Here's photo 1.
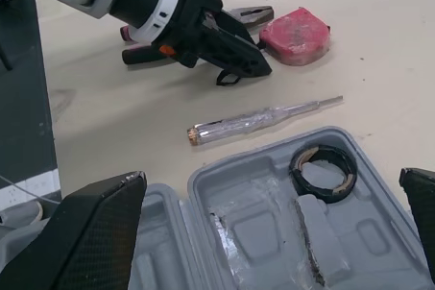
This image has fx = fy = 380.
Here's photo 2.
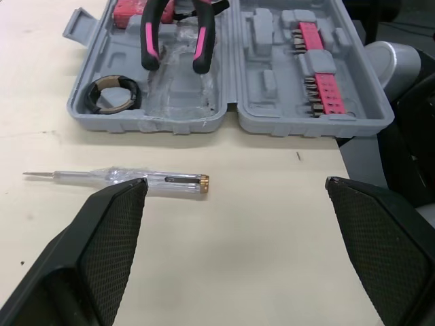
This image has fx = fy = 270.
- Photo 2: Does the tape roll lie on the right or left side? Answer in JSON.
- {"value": "left"}
